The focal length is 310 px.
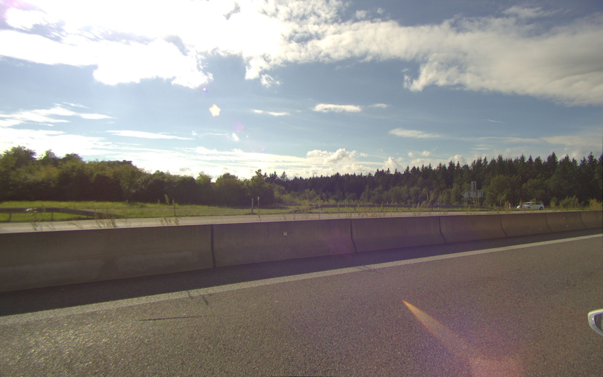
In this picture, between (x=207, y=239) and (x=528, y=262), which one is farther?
(x=528, y=262)

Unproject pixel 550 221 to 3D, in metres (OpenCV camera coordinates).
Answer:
(10.79, 1.28, 13.51)

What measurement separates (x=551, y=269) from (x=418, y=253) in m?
2.49

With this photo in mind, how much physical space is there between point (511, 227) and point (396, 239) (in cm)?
618

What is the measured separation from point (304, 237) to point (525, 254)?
535 centimetres

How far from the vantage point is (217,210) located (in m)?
23.5

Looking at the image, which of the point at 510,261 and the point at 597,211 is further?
the point at 597,211

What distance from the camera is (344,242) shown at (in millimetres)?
7633

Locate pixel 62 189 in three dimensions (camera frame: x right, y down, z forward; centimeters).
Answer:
(-3330, -13, 4260)

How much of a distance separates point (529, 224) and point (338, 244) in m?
9.61

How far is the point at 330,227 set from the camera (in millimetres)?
7555

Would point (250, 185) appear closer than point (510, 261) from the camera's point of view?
No

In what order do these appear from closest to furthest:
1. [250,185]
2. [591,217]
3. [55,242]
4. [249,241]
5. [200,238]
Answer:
[55,242] < [200,238] < [249,241] < [591,217] < [250,185]

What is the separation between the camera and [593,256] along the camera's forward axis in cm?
735

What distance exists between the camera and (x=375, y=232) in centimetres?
827

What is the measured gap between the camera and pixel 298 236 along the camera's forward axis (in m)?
7.10

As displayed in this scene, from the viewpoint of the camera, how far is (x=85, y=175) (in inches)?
1615

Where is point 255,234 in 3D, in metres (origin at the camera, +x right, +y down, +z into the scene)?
(-1.01, 0.88, 6.53)

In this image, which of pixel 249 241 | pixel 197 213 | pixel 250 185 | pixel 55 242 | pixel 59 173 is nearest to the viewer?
pixel 55 242

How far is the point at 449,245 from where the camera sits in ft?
28.1

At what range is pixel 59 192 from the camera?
42848 mm

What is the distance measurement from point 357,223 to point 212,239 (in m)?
3.75

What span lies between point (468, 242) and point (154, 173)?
3915 cm
